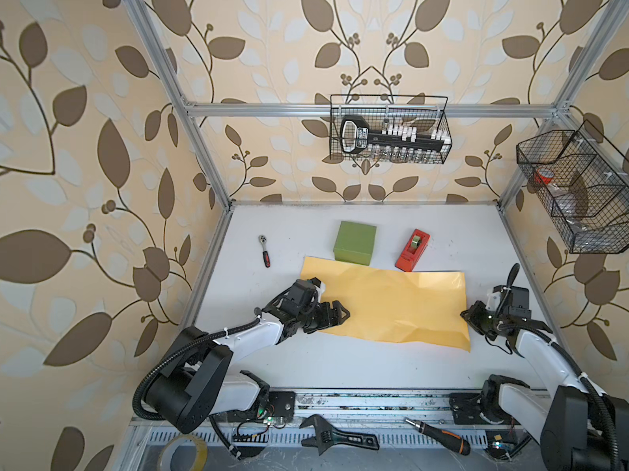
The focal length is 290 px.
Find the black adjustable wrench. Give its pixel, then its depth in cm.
(324, 435), 70.7 cm
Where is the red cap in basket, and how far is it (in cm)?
(545, 177), 82.0 cm
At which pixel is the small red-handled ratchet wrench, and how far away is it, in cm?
(262, 239), 109.2 cm
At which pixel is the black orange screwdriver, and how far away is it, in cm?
(444, 438), 69.4 cm
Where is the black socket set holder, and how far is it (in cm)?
(356, 135), 85.2 cm
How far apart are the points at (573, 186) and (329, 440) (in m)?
0.949
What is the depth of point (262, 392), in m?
0.662
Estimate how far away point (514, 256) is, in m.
1.063
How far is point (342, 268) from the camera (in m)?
1.019
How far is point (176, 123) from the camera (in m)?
0.931
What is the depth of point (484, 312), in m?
0.782
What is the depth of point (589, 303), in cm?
83.0
